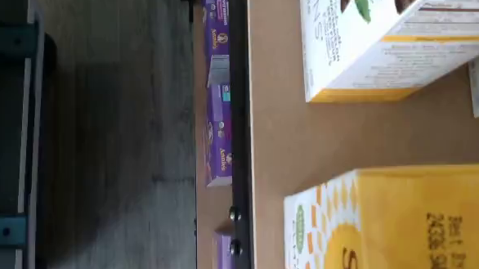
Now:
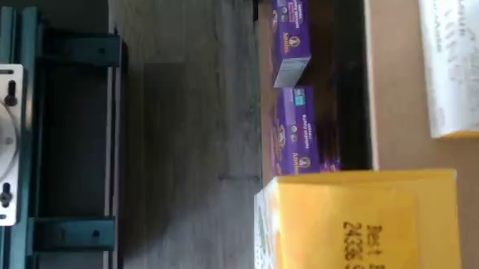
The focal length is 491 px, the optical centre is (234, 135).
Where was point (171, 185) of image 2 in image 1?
[102, 187]
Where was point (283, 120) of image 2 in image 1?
[211, 116]
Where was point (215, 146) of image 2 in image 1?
[149, 148]
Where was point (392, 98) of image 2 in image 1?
[269, 62]
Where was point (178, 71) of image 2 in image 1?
[112, 71]
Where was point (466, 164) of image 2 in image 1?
[339, 128]
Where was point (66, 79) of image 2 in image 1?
out of view
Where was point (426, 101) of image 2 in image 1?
[302, 66]
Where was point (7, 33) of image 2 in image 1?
out of view
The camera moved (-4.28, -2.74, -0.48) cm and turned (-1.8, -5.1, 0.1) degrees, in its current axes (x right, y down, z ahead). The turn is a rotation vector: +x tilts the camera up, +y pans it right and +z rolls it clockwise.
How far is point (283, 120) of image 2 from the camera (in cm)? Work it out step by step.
Match in image 1: (211, 116)
Lens distortion: small
Corrected for the turn = (211, 116) rotated by (1.8, 5.1, -0.1) degrees = (255, 101)
Parallax in x = 255 - 283 = -28 px
Pixels from centre = 255 - 234 = 21 px
Depth = (focal length * move right - pixels from centre * move ahead) / parallax = (491 * (-4.28) - 21 * (-0.48)) / (-28) = (-2101.48 - (-10.08)) / (-28) = -2091.4 / (-28) = 74.7 cm
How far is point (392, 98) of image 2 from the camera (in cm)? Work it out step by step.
Match in image 1: (269, 62)
Lens distortion: small
Corrected for the turn = (269, 62) rotated by (1.8, 5.1, -0.1) degrees = (313, 45)
Parallax in x = 313 - 392 = -79 px
Pixels from centre = 313 - 234 = 79 px
Depth = (focal length * move right - pixels from centre * move ahead) / parallax = (491 * (-4.28) - 79 * (-0.48)) / (-79) = (-2101.48 - (-37.92)) / (-79) = -2063.56 / (-79) = 26.1 cm
